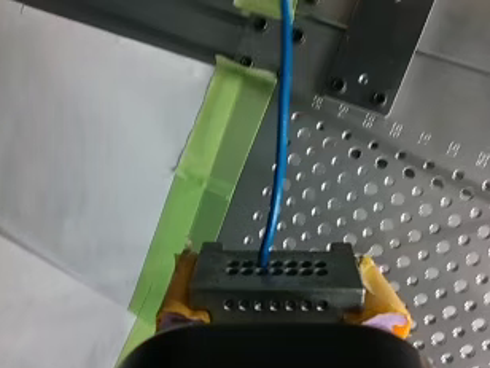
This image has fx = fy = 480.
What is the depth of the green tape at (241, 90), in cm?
39.9
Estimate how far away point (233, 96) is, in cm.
36.6
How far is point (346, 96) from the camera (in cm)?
34.1
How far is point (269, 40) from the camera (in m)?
0.36
